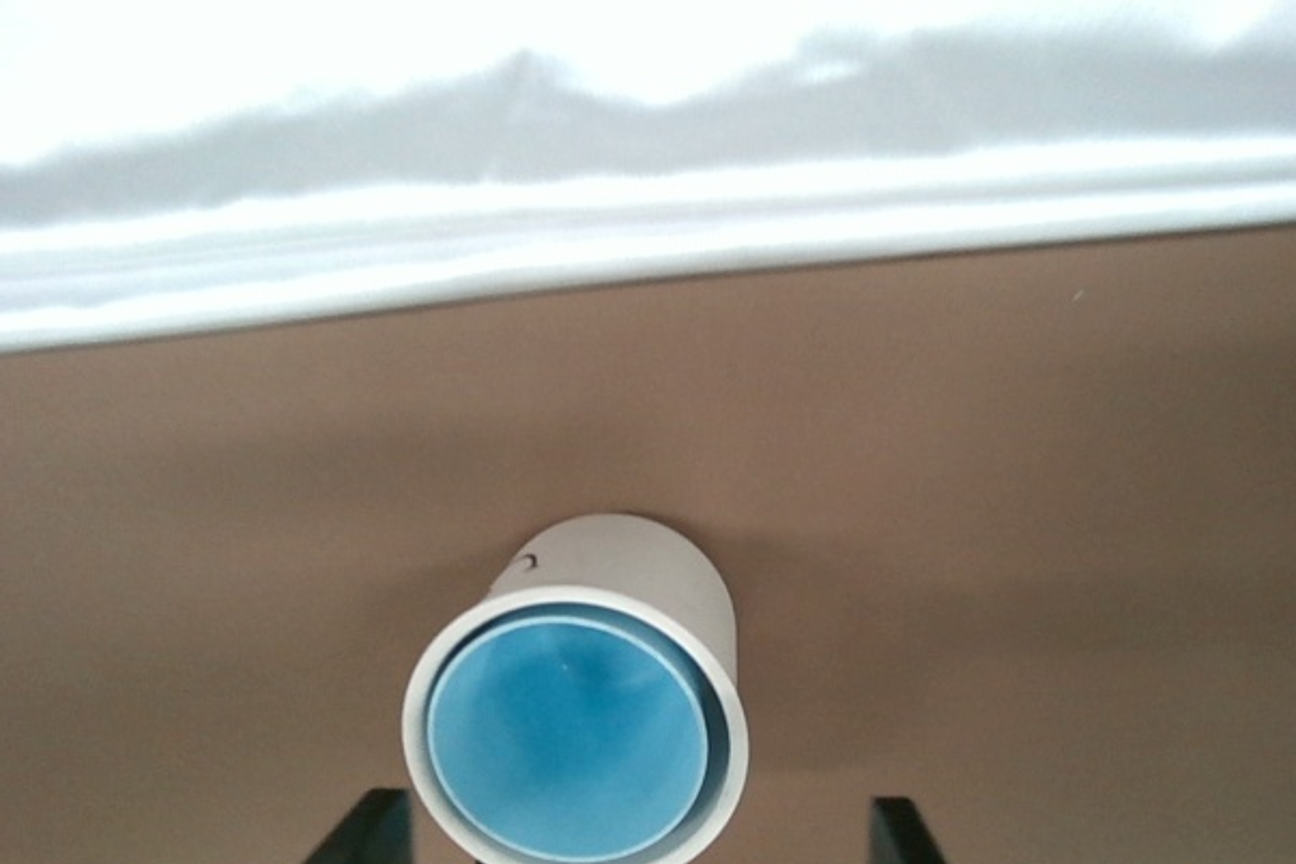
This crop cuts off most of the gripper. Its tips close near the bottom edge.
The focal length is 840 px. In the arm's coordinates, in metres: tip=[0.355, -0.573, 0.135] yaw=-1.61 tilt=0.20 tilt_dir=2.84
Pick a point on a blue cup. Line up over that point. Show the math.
Blue cup: pixel (566, 725)
Where the gripper would land: (663, 713)
Error right in the picture ≈ -0.026 m
Error up in the picture ≈ -0.006 m
Picture right, in the arm's axes = (cos(yaw), sin(yaw)) = (cos(-1.61), sin(-1.61)) = (-0.039, -0.999)
Picture up, in the arm's axes = (-sin(yaw), cos(yaw)) = (0.999, -0.039)
Move = error right × picture right + error up × picture up = -0.026 × (-0.039, -0.999) + (-0.006) × (0.999, -0.039) = (-0.005, 0.026) m
Goal = tip + move = (0.355, -0.573) + (-0.005, 0.026) = (0.350, -0.547) m
Distance to move = √((-0.005)² + 0.026²) = 0.026 m
Already lined up (within 0.02 m)? 0.026 ≥ 0.02, so no
